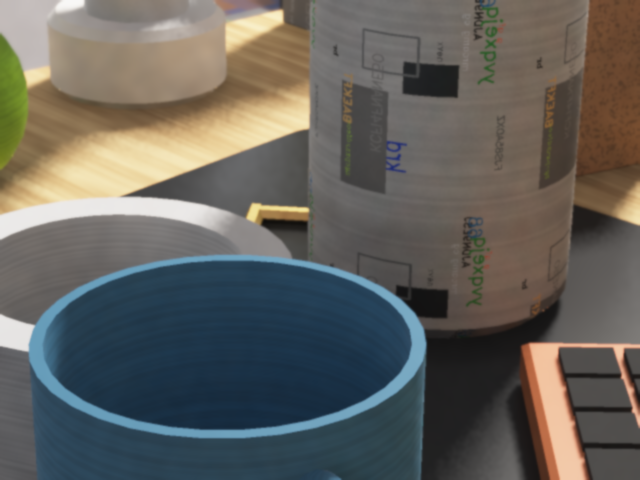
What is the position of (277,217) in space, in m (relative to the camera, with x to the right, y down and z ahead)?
(-0.015, -0.008, 0.602)

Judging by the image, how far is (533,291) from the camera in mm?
522

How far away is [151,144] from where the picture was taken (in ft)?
2.230

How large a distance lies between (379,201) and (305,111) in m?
0.220

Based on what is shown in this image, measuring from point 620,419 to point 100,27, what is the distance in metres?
0.346

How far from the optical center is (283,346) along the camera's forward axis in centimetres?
40.1

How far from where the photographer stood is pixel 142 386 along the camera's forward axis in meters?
0.400

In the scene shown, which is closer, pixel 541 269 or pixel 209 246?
pixel 209 246

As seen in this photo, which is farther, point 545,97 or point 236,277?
point 545,97

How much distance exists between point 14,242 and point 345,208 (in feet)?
0.338

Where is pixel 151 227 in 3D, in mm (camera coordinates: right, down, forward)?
(-50, -4, 490)

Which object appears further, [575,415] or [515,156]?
[515,156]

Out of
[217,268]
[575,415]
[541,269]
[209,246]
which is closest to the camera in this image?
[217,268]

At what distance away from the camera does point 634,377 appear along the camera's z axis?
0.469m

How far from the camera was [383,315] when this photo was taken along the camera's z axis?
1.238 feet

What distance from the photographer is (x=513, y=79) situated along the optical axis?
48.6 cm

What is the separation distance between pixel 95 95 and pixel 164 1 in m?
0.050

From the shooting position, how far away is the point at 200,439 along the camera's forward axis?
31.9cm

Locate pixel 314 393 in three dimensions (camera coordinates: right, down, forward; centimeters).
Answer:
(-0.1, 3.7, 40.3)

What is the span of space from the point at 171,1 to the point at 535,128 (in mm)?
267

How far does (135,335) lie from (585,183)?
0.296 metres

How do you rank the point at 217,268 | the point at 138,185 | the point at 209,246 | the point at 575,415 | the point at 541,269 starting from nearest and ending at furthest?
the point at 217,268
the point at 575,415
the point at 209,246
the point at 541,269
the point at 138,185

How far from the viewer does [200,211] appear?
0.492 metres
